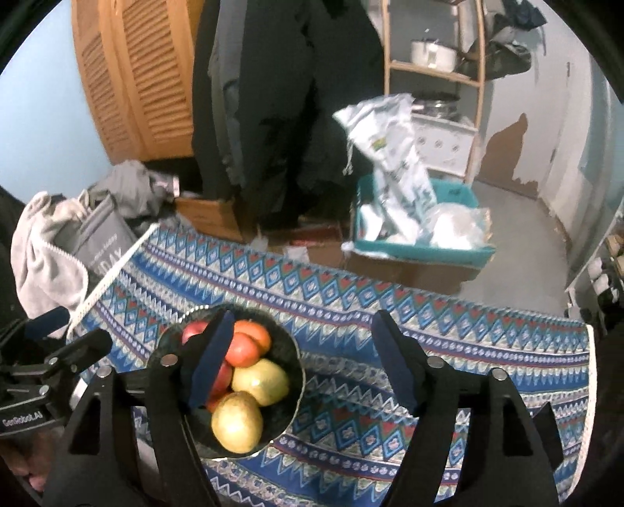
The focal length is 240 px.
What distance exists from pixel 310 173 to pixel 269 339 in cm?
46.4

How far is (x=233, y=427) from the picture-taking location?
20.3 cm

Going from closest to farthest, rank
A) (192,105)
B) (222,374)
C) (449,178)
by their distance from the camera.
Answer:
1. (222,374)
2. (192,105)
3. (449,178)

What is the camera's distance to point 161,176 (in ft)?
2.924

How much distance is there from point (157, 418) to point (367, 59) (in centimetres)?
77.4

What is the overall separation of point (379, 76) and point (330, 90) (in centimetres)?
21.8

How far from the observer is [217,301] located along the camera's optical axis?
0.422 meters

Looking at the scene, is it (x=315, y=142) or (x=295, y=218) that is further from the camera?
(x=295, y=218)

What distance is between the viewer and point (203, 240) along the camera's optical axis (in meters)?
0.503

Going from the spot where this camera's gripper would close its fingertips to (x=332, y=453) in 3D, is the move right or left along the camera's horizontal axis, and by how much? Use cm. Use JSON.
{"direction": "right", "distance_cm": 3.7}

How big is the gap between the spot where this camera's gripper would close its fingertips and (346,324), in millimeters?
236

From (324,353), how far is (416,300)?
6.62 inches

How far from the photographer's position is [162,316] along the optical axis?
1.323 ft

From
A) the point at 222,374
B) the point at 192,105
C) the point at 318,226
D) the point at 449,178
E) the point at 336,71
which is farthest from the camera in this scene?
the point at 318,226

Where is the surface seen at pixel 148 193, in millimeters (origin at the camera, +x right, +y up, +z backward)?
(-568, 219, -742)

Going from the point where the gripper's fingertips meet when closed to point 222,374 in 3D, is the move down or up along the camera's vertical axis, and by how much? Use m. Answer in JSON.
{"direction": "down", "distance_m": 0.109}

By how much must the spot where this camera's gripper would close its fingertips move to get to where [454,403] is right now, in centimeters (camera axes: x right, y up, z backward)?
(4.6, -1.1, 7.7)

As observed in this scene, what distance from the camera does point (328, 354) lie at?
0.326 m

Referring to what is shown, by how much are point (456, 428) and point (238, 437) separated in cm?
29.8

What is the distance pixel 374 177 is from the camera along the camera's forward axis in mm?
499

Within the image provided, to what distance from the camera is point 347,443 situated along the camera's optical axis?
22.3 cm

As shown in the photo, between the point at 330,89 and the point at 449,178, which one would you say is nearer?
the point at 330,89

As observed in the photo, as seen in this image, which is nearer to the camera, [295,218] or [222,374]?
[222,374]

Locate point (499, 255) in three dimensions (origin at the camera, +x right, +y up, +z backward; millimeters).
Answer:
(924, -15, -844)

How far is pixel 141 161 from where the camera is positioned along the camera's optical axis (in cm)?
82.4

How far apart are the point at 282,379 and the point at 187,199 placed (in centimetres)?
88.2

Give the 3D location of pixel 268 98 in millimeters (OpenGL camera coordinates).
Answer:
(-70, 327, -433)
